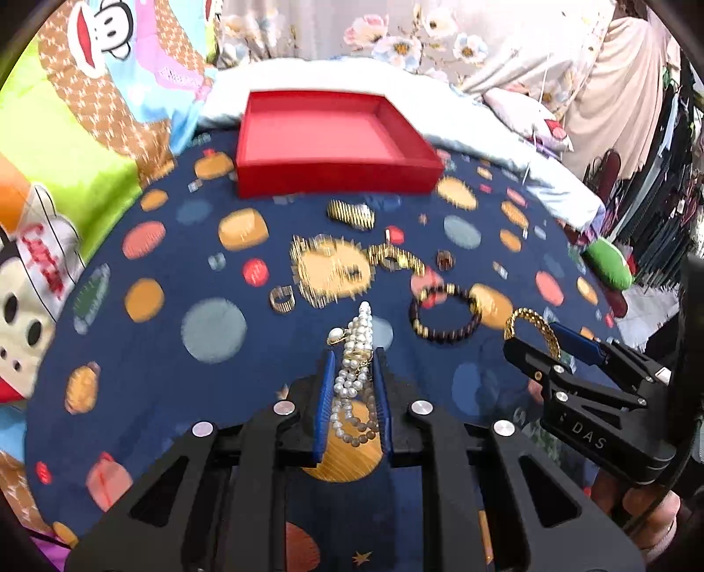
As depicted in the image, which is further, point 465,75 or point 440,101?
point 465,75

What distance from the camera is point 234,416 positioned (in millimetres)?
136

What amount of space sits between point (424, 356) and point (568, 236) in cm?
78.6

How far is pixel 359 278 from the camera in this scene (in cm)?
22.1

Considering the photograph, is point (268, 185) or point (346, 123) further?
point (346, 123)

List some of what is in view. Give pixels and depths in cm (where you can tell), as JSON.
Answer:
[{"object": "bangle", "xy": [530, 318]}, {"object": "empty red tray", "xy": [339, 177], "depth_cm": 26.7}, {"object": "dark bead bracelet", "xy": [440, 339]}, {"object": "gold chain", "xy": [396, 258]}]

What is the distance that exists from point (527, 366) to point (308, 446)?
0.142m

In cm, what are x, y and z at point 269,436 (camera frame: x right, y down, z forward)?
(-2.2, 3.9, 6.1)

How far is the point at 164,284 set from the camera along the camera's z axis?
180 mm

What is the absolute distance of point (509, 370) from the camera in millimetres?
187

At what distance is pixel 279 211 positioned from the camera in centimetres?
25.6

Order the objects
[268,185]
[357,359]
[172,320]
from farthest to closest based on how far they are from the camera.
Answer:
[268,185] → [172,320] → [357,359]

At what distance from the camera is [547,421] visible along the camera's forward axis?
9.4cm

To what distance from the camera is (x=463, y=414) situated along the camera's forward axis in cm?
16.0

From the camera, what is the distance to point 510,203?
38.6 centimetres

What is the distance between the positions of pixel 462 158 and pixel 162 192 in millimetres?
531

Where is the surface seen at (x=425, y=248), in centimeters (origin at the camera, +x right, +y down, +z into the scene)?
(7.3, -3.8, 26.2)

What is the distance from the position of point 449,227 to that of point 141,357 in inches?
12.48
